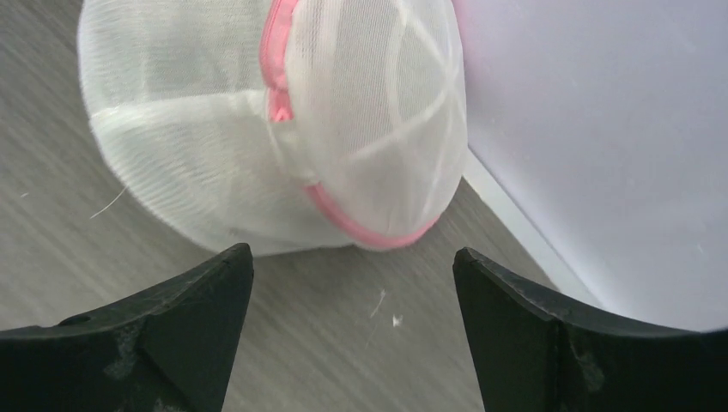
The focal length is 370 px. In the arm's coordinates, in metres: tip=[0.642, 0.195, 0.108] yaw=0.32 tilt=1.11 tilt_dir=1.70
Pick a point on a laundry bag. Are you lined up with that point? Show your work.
Laundry bag: pixel (276, 107)
Where the gripper would land, going straight down: (306, 266)
Offset right in the picture ~ -0.036 m
Offset up in the picture ~ 0.045 m
Picture right, in the arm's axes = (cos(yaw), sin(yaw)) = (cos(0.32), sin(0.32)) = (0.949, 0.315)
Picture up, in the arm's axes = (-sin(yaw), cos(yaw)) = (-0.315, 0.949)
Move = offset right * picture right + offset up * picture up = -0.036 * (0.949, 0.315) + 0.045 * (-0.315, 0.949) = (-0.048, 0.031) m
New position = tip + move = (0.642, 0.195) + (-0.048, 0.031) = (0.594, 0.226) m
Distance to move = sqrt((-0.048)**2 + 0.031**2) = 0.057 m
Lined up (within 0.02 m)? 0.057 >= 0.02, so no
